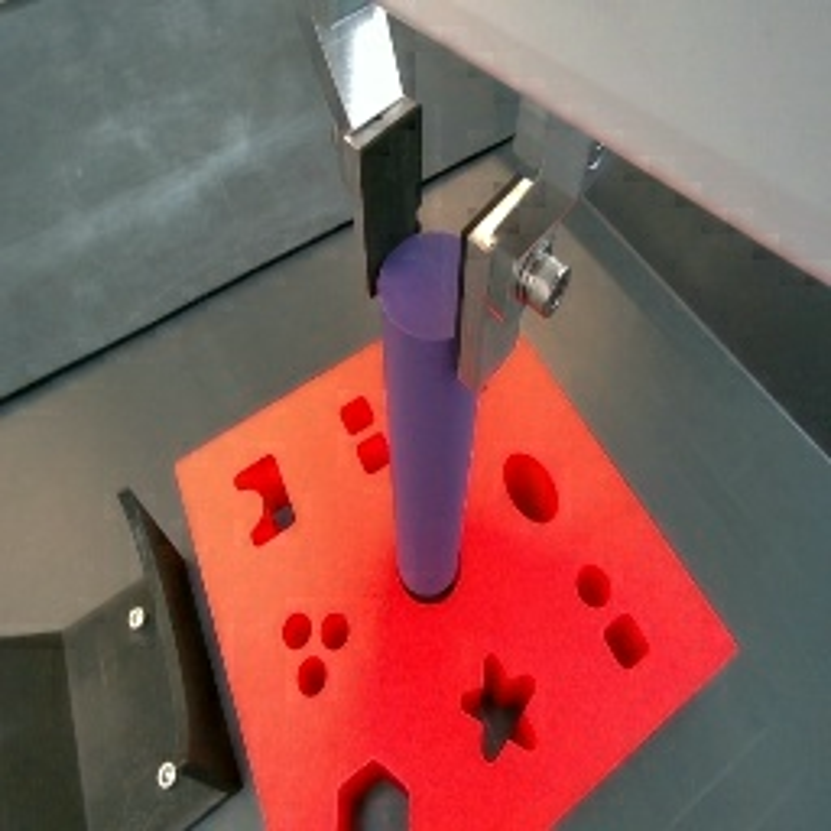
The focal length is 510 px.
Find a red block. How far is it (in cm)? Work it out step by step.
Pixel: (569, 615)
Endpoints: (240, 721), (620, 484)
Size in pixels = sqrt((620 - 240)**2 + (721 - 484)**2) = 448 px
Physical size ~ 22.4 cm
Distance = focal length * physical size / size in pixels = 510 * 22.4 / 448 = 25.5 cm
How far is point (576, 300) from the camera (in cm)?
41.8
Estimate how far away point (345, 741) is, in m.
0.238
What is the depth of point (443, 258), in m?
0.148
